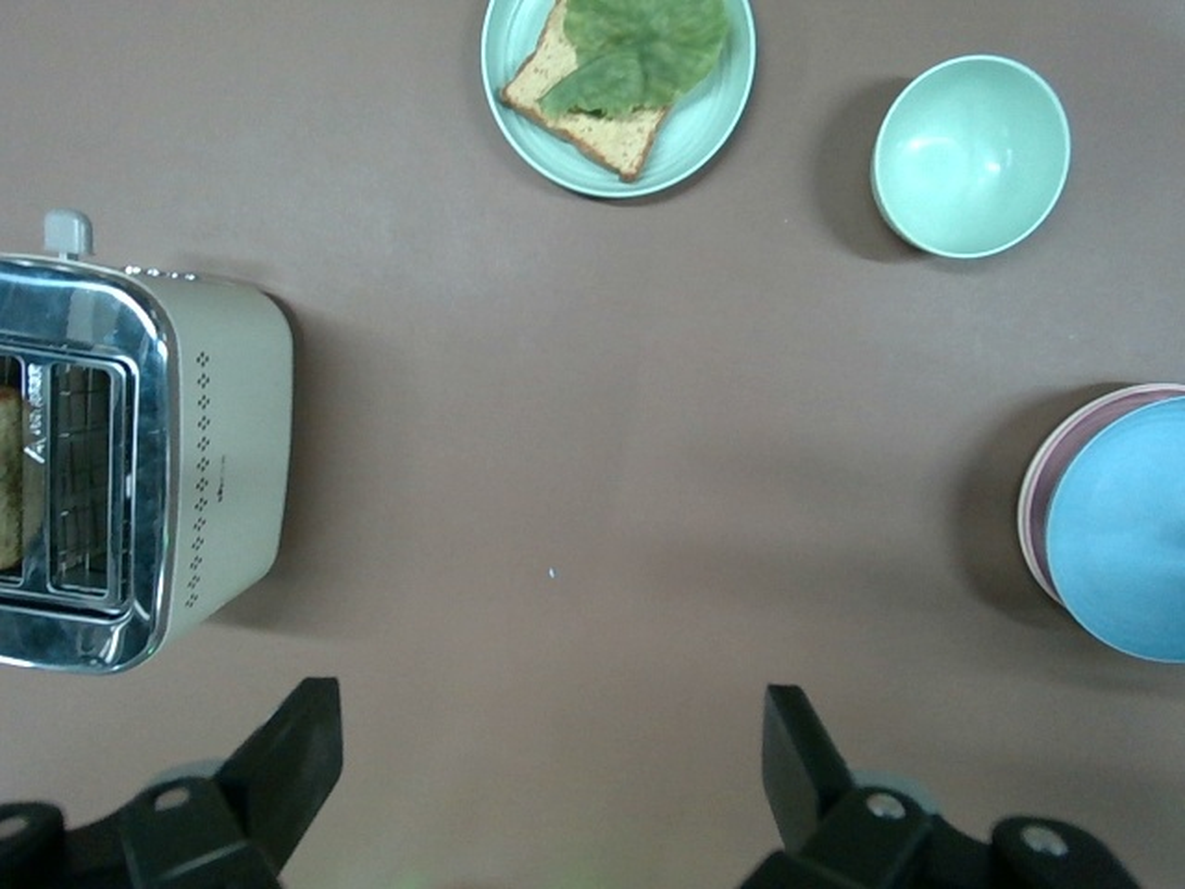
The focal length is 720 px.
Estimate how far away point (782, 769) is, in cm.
13.5
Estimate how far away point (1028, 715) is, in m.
0.613
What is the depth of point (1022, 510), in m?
0.562
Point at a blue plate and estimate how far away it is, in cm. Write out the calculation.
Pixel: (1117, 513)
Edges: (1115, 423), (1115, 647)
Apparent size = 647 - 423 = 224 px
True size: about 16.9 cm
Distance from the camera = focal length * true size / apparent size = 720 * 16.9 / 224 = 54.3 cm
